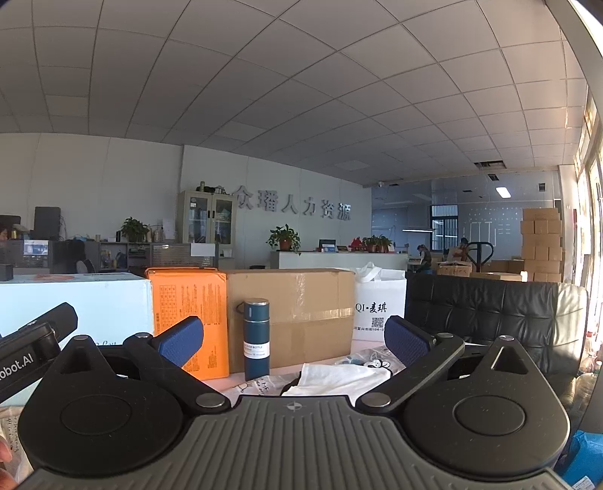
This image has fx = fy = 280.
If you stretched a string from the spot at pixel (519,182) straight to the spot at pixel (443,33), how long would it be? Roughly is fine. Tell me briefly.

13 feet

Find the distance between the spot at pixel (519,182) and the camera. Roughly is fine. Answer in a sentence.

The spot at pixel (519,182) sits about 13 feet away.

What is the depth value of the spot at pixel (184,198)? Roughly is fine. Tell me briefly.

Around 12 feet.

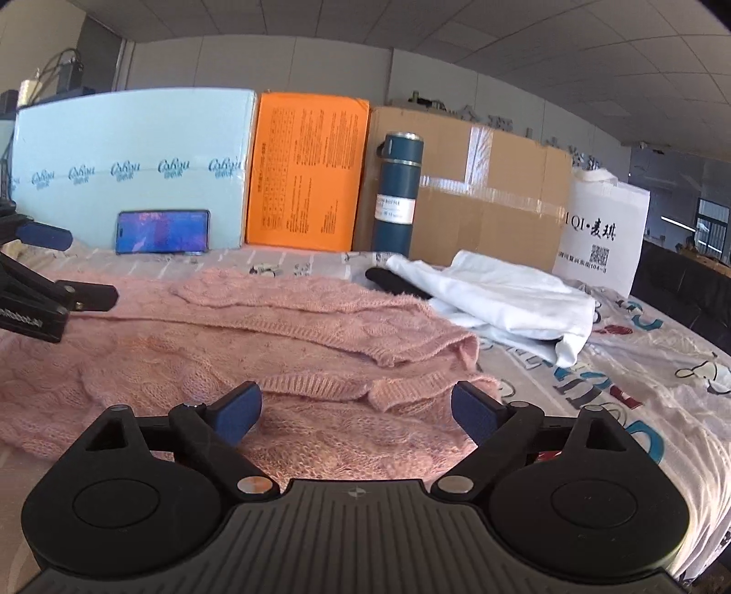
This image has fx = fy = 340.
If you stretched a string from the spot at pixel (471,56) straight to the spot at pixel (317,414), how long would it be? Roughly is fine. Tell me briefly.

14 feet

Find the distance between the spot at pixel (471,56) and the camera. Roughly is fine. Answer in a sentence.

The spot at pixel (471,56) sits about 10 feet away.

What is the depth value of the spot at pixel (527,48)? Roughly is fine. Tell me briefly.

Around 8 feet.

